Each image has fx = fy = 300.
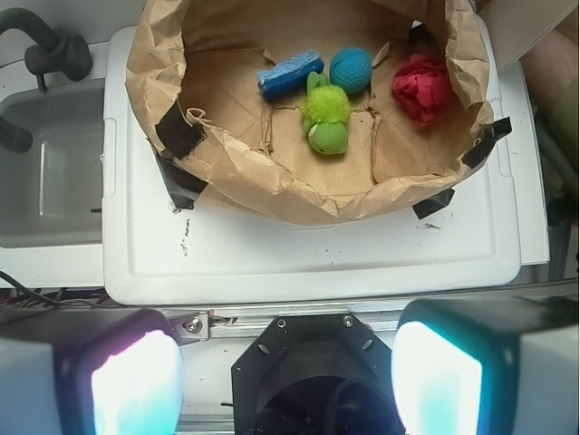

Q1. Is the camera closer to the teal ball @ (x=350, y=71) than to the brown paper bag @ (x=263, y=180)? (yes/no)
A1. no

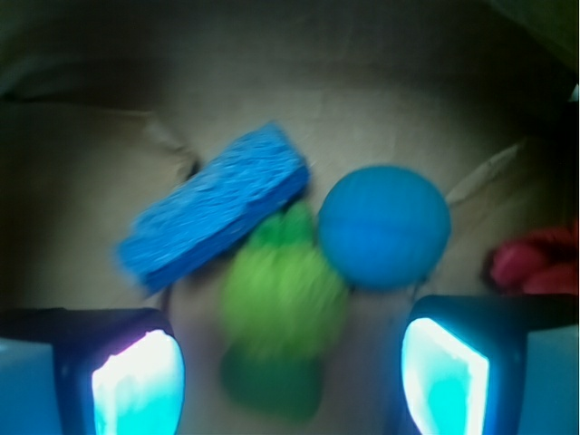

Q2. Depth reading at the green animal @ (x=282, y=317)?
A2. 9.1 centimeters

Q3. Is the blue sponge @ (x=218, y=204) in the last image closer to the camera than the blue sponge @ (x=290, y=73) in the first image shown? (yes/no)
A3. yes

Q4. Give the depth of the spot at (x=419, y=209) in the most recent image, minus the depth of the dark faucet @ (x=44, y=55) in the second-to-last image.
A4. -20.6 centimeters

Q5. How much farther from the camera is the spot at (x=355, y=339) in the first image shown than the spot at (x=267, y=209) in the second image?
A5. 13.9 centimeters

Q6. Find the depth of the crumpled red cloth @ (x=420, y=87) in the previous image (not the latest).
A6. 24.5 centimeters

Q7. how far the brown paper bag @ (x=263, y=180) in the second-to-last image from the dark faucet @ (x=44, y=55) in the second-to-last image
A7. 30.7 centimeters

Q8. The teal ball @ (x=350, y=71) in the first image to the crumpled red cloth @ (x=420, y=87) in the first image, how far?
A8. 6.1 centimeters

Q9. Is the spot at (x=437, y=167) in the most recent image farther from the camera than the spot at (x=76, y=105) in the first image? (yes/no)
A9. no

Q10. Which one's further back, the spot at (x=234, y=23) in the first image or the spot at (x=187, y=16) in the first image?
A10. the spot at (x=234, y=23) in the first image

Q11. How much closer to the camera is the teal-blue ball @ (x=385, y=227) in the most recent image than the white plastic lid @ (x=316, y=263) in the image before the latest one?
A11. 20.3 centimeters

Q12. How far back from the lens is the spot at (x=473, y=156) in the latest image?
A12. 10.9 centimeters

